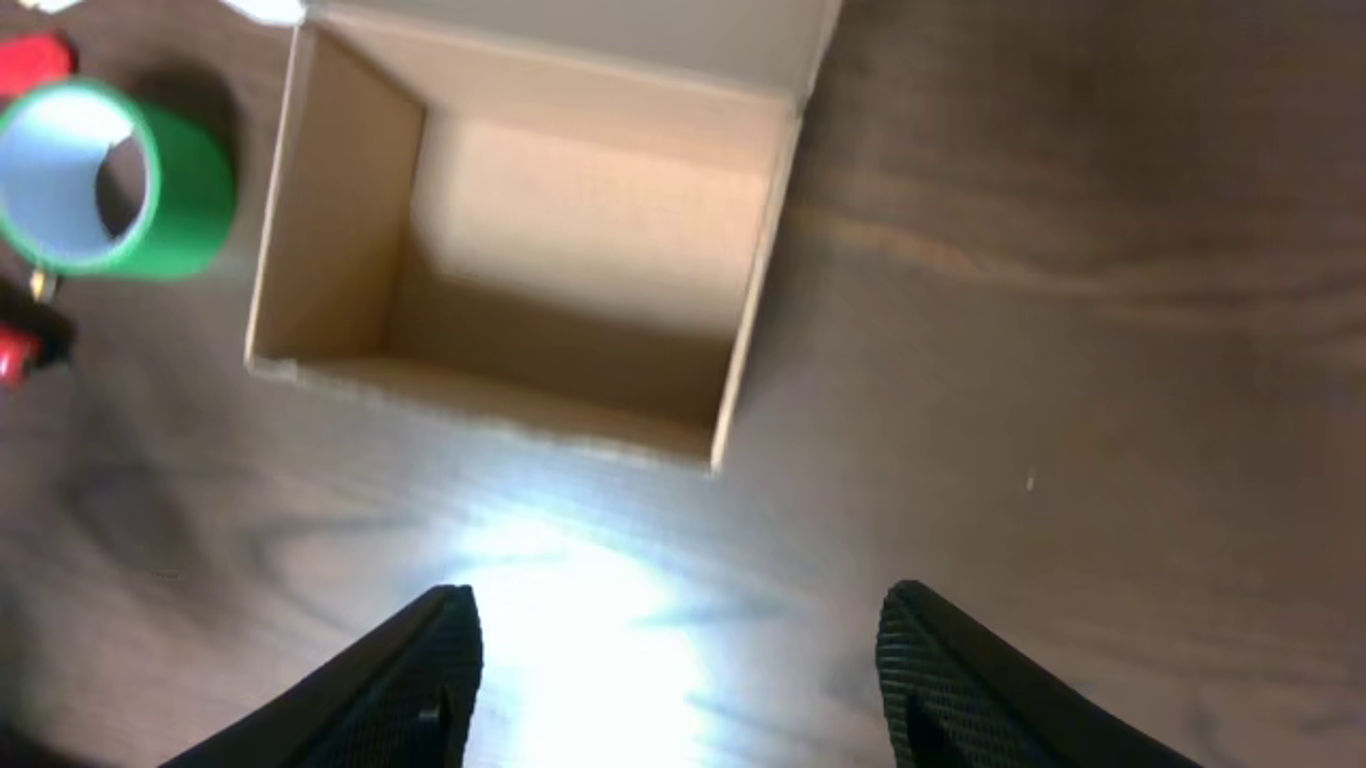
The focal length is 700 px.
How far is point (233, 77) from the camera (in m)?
0.368
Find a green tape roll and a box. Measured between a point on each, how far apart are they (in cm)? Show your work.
Green tape roll: at (73, 118), depth ≈ 34.1 cm
Box: at (528, 180), depth ≈ 35.6 cm
Offset across the image ≈ 22.5 cm
Depth offset = 35.6 - 34.1 = 1.5 cm
Straight-line distance = sqrt(offset across the image^2 + depth offset^2) = sqrt(22.5^2 + 1.5^2) = 22.5 cm
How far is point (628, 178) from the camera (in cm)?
35.1
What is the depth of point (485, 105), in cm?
33.2
